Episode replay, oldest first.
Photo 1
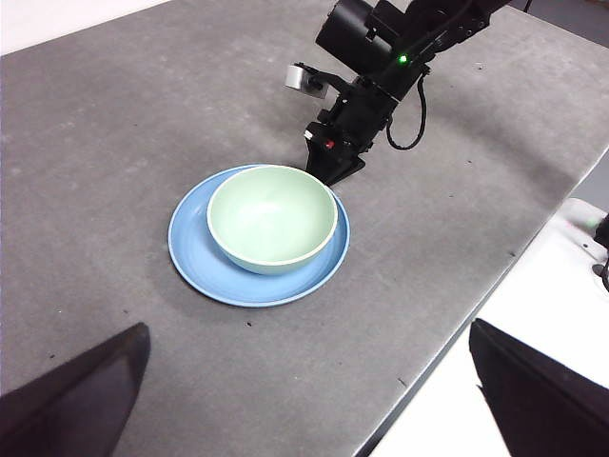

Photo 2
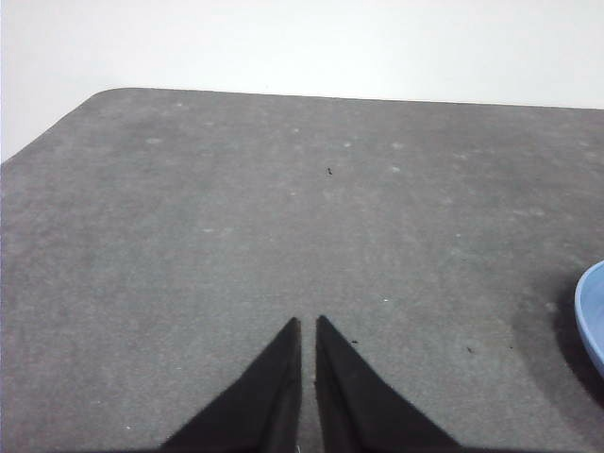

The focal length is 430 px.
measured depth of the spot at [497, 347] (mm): 277
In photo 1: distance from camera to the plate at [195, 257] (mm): 474
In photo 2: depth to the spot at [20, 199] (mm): 397
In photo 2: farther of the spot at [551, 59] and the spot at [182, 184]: spot at [551, 59]
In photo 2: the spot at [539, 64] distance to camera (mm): 708
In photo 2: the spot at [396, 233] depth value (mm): 383
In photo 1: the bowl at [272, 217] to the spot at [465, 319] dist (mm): 245
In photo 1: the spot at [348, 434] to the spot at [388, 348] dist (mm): 93
